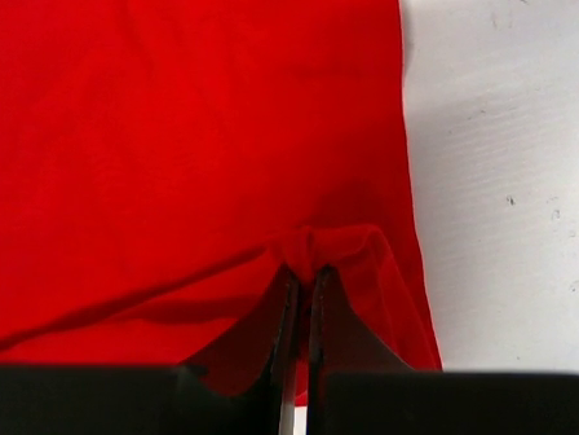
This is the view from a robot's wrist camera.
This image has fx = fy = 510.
What's the camera's distance to the spot at pixel (146, 111)?
Answer: 17.7 cm
Which of the spot at pixel (71, 108) and the spot at pixel (221, 373) is at the front, depth-wise?
Answer: the spot at pixel (221, 373)
Checking: how far is the spot at pixel (416, 263) from my camera right now?
Answer: 17.9 cm
I need to know: is the spot at pixel (36, 326) nearer the camera than the spot at pixel (363, 130) is? Reply YES or NO.
Answer: NO
i need the depth for the spot at pixel (530, 175)
Answer: 16.3 cm
